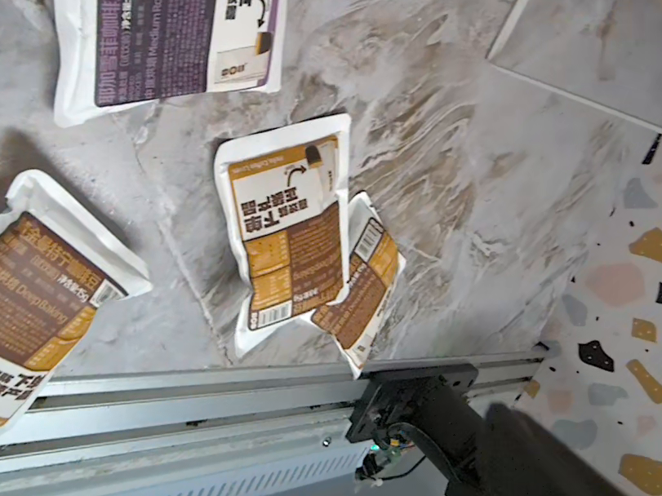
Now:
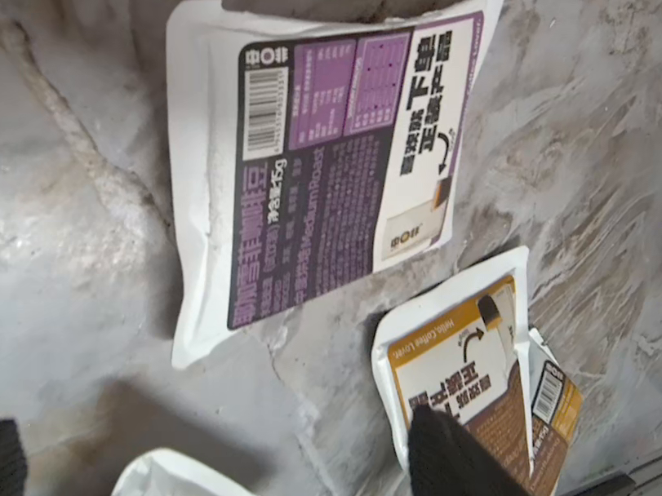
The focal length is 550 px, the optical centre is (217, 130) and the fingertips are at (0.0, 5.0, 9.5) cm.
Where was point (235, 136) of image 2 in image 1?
out of view
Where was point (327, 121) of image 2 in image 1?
out of view
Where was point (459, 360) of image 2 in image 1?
[283, 184]
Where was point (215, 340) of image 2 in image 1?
[88, 114]
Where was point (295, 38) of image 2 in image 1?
out of view
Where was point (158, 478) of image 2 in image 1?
[40, 193]
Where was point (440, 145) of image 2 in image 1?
[257, 3]
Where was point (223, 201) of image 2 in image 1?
[89, 4]
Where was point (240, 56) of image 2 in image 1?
out of view
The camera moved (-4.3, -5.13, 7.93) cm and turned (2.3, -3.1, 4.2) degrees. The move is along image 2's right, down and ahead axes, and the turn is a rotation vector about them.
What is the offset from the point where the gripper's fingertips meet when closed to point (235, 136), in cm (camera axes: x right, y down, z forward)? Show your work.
Match in image 1: out of view, so can't triangulate
Estimated depth ≈ 13.8 cm
Right of the camera = (x − centre x) × depth / focal length = (235 − 217) × 13.8 / 550 = 0.5 cm
Down from the camera = (y − centre y) × depth / focal length = (136 − 130) × 13.8 / 550 = 0.2 cm
Offset = (right, down, depth) − fingertips = (0.5, 0.2, 13.8) − (0.0, 5.0, 9.5) = (0.5, -4.8, 4.3) cm
Between the fingers? no
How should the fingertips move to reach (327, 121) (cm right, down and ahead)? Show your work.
Match in image 1: out of view, so can't triangulate
Estimated depth ≈ 15.1 cm
Right of the camera = (x − centre x) × depth / focal length = (327 − 217) × 15.1 / 550 = 3.0 cm
Down from the camera = (y − centre y) × depth / focal length = (121 − 130) × 15.1 / 550 = -0.2 cm
Offset = (right, down, depth) − fingertips = (3.0, -0.2, 15.1) − (0.0, 5.0, 9.5) = (3.0, -5.2, 5.6) cm
Between the fingers? no
